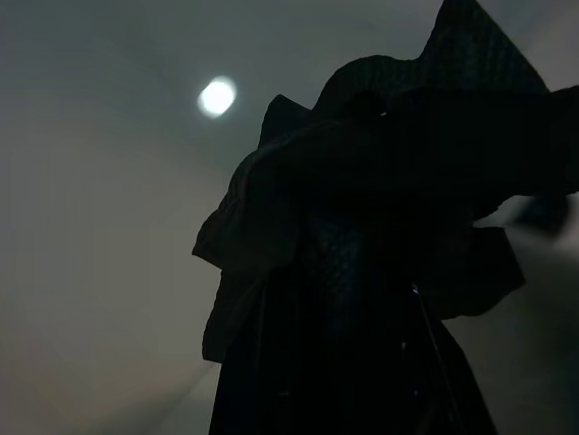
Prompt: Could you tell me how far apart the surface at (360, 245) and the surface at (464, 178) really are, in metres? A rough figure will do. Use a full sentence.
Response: The estimated distance from the surface at (464, 178) to the surface at (360, 245) is 0.03 m.

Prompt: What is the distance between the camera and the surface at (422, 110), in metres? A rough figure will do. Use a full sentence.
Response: The camera sees the surface at (422, 110) at a depth of 0.07 m.

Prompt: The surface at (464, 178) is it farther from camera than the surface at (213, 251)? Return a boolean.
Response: false

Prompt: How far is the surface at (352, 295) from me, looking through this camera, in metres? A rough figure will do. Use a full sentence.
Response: The distance between the lens and the surface at (352, 295) is 0.09 m.

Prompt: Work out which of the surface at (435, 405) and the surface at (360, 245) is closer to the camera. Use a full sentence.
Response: Of the surface at (435, 405) and the surface at (360, 245), the shallower in depth is the surface at (435, 405).

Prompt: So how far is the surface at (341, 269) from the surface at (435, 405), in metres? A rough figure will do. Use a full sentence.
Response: The distance from the surface at (341, 269) to the surface at (435, 405) is 0.03 m.

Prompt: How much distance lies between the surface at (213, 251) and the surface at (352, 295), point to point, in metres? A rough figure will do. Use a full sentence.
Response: The 3D distance between the surface at (213, 251) and the surface at (352, 295) comes to 0.04 m.

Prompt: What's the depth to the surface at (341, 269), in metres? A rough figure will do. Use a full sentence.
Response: Measured from the camera, the surface at (341, 269) is 0.09 m away.

